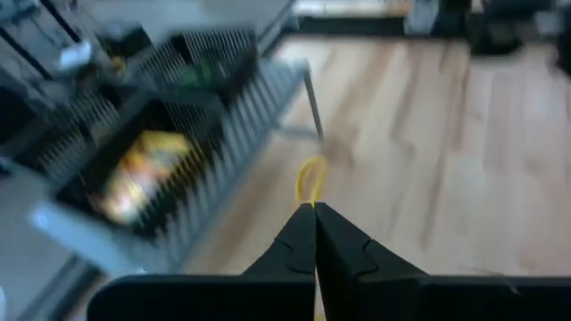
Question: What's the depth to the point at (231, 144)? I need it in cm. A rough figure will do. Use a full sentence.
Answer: Measured from the camera, the point at (231, 144) is 32 cm away.

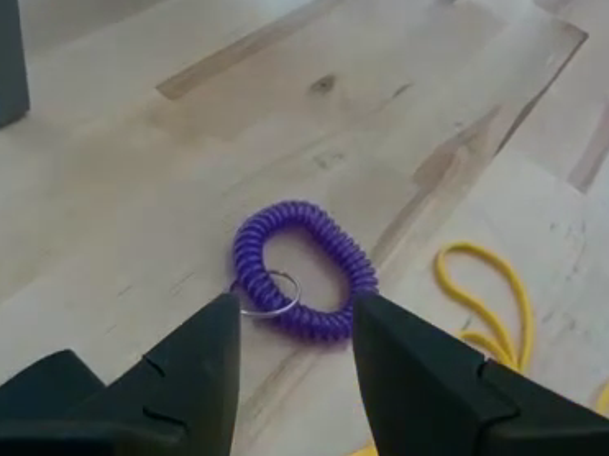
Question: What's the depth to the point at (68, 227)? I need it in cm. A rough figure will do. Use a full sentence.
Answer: Measured from the camera, the point at (68, 227) is 17 cm away.

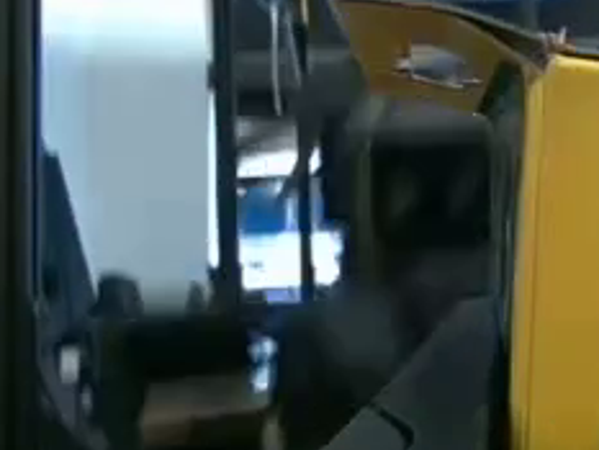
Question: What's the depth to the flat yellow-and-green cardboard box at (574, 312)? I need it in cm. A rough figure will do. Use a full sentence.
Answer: Measured from the camera, the flat yellow-and-green cardboard box at (574, 312) is 8 cm away.

